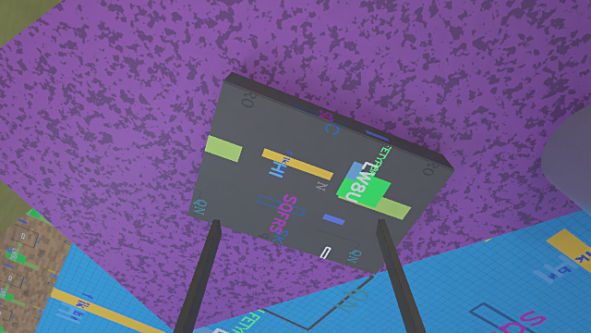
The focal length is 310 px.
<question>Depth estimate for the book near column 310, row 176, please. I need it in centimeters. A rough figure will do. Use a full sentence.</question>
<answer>In this image, the depth of the book near column 310, row 176 is roughly 24 cm.</answer>
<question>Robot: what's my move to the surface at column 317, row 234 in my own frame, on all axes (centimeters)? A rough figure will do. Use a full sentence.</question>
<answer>Your fingertips get to the surface at column 317, row 234 if you move the hand 2 cm right, 8 cm down and 7 cm forward.</answer>
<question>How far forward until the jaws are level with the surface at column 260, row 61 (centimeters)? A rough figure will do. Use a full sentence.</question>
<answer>Along the gripper's pointing direction, the surface at column 260, row 61 lies ahead of the fingertips by 10 cm.</answer>
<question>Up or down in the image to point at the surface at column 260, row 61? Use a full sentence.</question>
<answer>In this camera frame, the fingers aim at the surface at column 260, row 61 once they move up.</answer>
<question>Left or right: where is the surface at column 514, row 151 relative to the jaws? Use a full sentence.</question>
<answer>Aligning the TCP with the surface at column 514, row 151 requires a shift to the right.</answer>
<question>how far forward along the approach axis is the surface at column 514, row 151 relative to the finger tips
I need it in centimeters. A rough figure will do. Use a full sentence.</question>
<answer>The surface at column 514, row 151 lies ahead of the gripper tips, along the gripper axis, by 10 cm.</answer>
